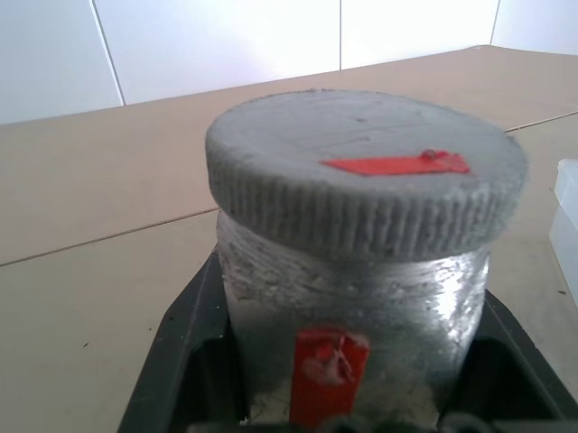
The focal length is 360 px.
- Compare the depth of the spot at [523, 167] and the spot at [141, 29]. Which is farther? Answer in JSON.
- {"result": "spot at [141, 29]"}
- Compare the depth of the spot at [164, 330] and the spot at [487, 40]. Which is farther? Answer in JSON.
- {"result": "spot at [487, 40]"}
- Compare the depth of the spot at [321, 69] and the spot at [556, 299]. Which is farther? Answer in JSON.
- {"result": "spot at [321, 69]"}
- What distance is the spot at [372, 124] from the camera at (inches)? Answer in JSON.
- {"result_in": 2.4}
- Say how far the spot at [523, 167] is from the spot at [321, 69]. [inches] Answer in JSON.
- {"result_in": 27.4}
